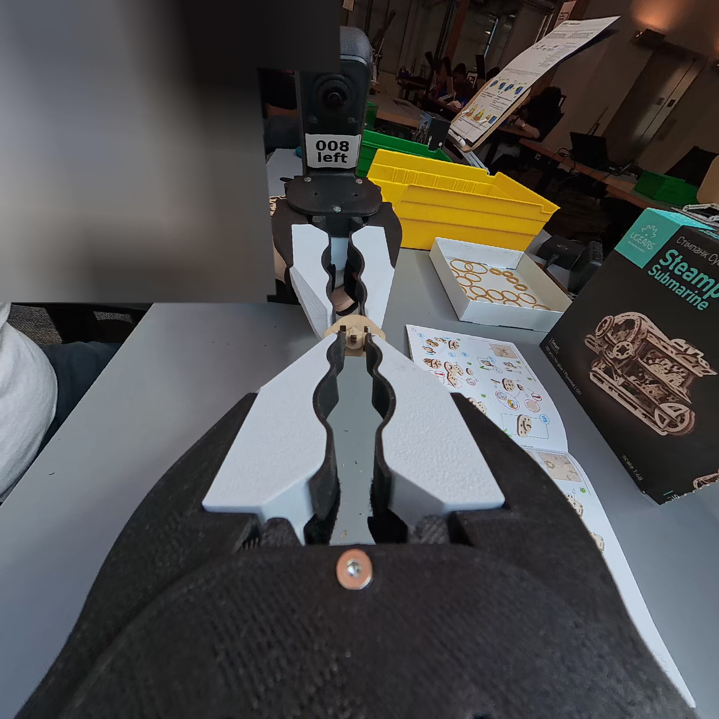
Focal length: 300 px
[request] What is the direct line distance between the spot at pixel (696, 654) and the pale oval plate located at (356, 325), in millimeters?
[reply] roughly 289mm
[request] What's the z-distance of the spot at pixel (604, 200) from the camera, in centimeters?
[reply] roughly 210.7cm
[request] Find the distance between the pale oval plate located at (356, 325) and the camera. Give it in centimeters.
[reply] roughly 15.7cm
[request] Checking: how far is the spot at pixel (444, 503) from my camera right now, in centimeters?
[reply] roughly 6.4cm
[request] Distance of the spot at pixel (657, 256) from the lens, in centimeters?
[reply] roughly 26.1cm
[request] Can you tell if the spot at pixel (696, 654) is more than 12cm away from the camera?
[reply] yes
